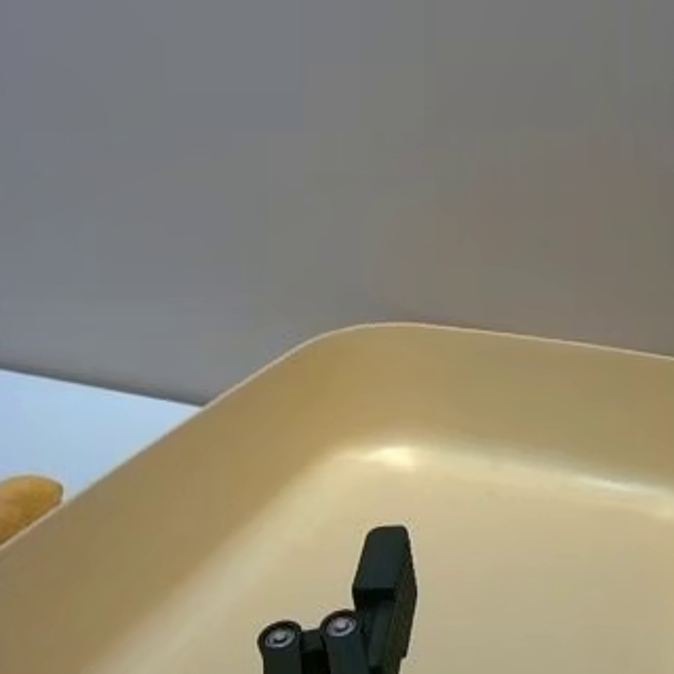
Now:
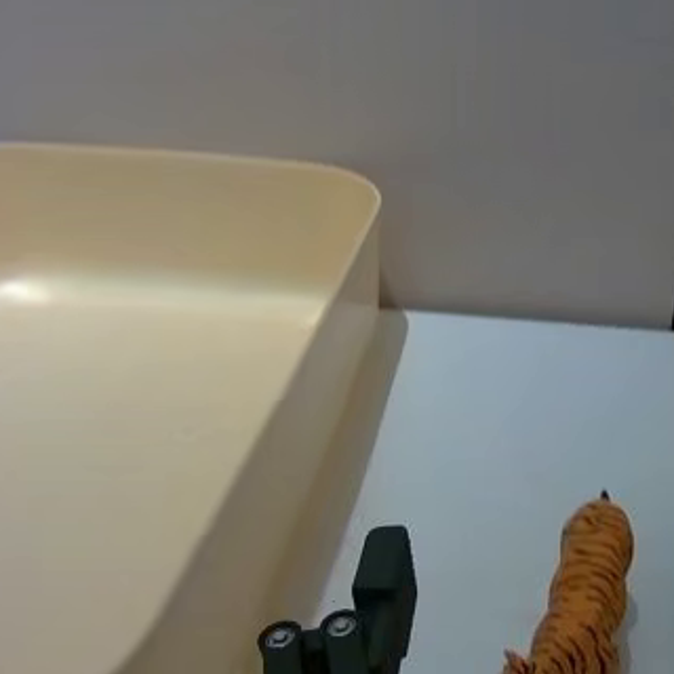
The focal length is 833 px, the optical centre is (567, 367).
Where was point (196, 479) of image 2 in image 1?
out of view
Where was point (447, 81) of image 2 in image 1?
out of view
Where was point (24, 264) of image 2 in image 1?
[399, 430]
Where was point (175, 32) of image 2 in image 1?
[574, 234]
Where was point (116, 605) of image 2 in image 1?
out of view
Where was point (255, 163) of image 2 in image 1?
[628, 355]
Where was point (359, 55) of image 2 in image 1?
out of view
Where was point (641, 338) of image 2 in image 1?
out of view
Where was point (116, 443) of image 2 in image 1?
[487, 633]
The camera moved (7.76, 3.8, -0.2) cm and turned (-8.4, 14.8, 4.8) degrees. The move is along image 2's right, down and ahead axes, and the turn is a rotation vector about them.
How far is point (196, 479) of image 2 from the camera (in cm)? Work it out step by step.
Match in image 1: out of view, so can't triangulate
Estimated depth ~ 35.6 cm
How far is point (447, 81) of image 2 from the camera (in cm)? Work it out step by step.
Match in image 1: out of view, so can't triangulate
Estimated depth ~ 40.5 cm
